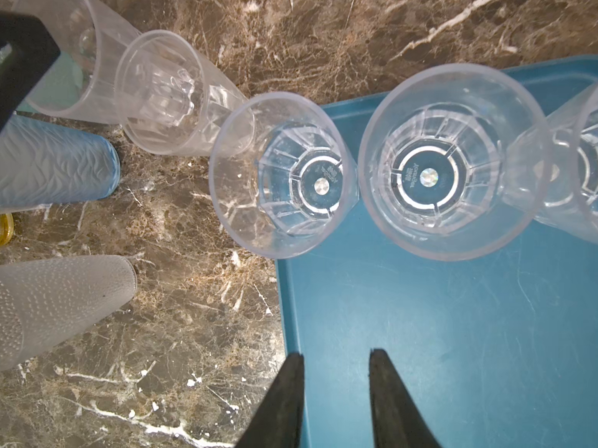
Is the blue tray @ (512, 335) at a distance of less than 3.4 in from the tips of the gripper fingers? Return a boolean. False
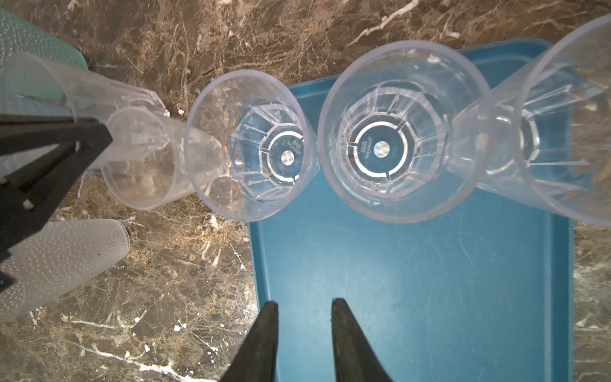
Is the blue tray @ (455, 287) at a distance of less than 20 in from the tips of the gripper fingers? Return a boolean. True
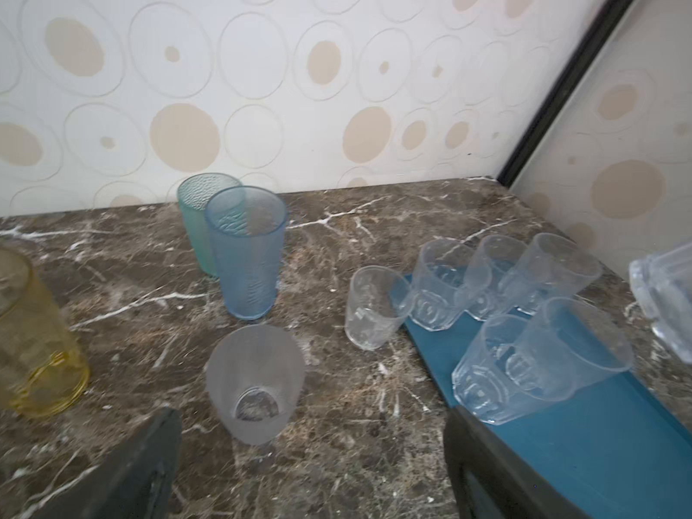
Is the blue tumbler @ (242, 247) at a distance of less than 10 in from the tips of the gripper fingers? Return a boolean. True
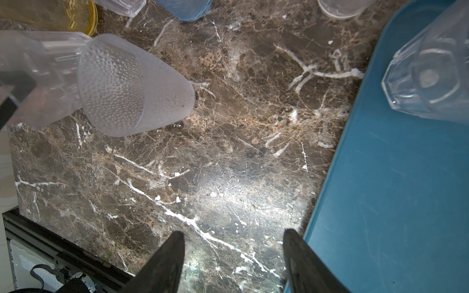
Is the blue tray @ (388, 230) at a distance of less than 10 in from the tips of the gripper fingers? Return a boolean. True
